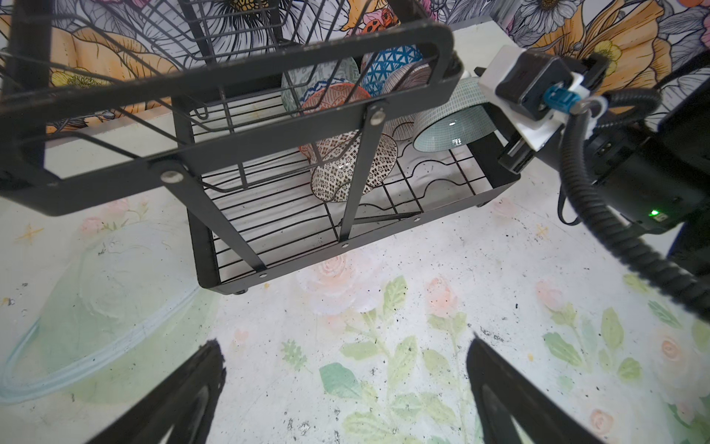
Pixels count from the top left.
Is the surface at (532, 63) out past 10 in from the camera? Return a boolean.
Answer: False
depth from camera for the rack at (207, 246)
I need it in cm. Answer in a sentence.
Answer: From the viewpoint of this photo, the rack at (207, 246) is 29.7 cm away.
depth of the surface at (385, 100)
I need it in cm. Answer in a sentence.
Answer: Seen from the camera, the surface at (385, 100) lies at a depth of 12.2 cm.
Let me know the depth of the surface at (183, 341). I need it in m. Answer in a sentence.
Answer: Along the camera's viewing axis, the surface at (183, 341) is 0.290 m out.
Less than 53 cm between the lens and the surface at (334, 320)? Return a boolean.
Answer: True
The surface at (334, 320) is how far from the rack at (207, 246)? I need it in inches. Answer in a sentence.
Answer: The distance of the rack at (207, 246) from the surface at (334, 320) is about 6.9 in.
